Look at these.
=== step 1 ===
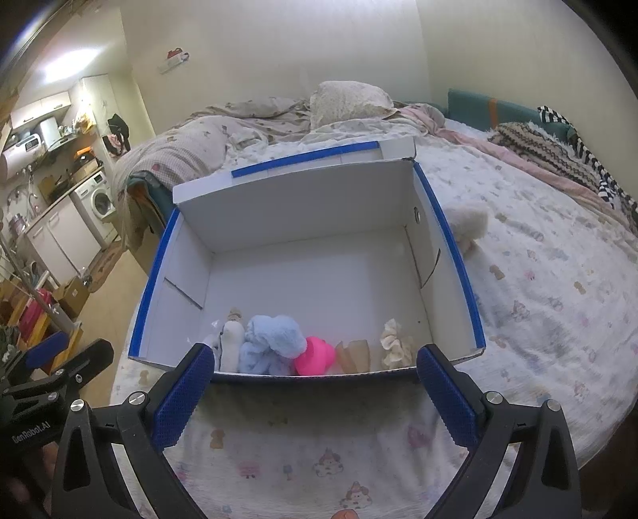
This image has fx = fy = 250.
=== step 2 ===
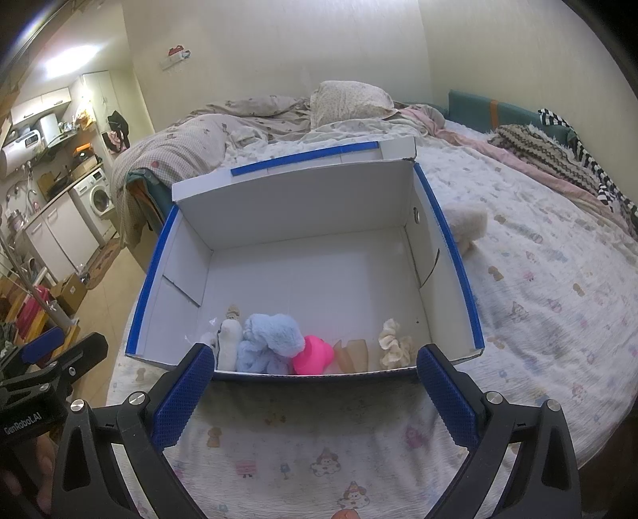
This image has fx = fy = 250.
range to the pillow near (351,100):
97 centimeters
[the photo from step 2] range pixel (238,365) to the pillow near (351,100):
123 centimeters
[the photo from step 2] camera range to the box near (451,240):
20 centimeters
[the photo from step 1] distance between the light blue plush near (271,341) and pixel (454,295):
18 centimeters
